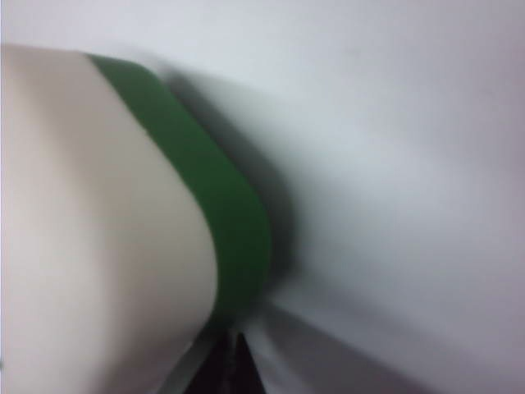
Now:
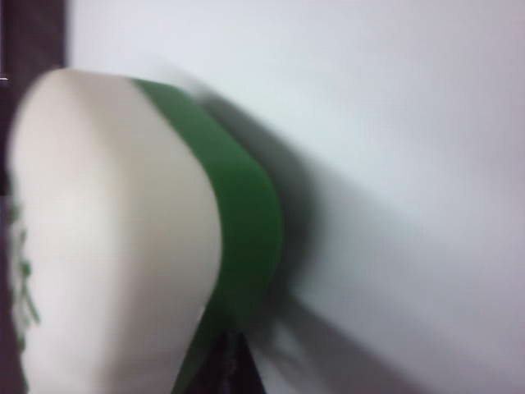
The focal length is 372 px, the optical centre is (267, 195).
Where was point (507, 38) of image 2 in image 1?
out of view
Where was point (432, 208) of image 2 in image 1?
[41, 23]
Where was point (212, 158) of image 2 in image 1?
moved
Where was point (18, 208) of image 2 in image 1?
out of view
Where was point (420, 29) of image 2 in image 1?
out of view
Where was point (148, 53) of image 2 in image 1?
out of view
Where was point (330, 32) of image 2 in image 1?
out of view
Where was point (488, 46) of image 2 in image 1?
out of view
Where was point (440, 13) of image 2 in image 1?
out of view
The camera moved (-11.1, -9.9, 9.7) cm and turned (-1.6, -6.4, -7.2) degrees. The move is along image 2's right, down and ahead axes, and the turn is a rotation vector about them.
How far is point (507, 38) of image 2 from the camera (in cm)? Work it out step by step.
Match in image 1: out of view, so can't triangulate
Estimated depth ≈ 6.9 cm
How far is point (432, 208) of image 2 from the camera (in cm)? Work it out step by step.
Match in image 1: (41, 23)
Lens distortion: small
Without the rotation = (41, 23) rotated by (1.6, 6.4, 7.2) degrees = (114, -3)
Shift in x = 114 - 432 = -318 px
Pixels from centre = 114 - 267 = -153 px
Depth = (focal length * move right - pixels from centre * move ahead) / shift = (372 * (-11.1) - (-153) * 9.7) / (-318) = (-4129.2 - (-1484.1)) / (-318) = -2645.1 / (-318) = 8.3 cm
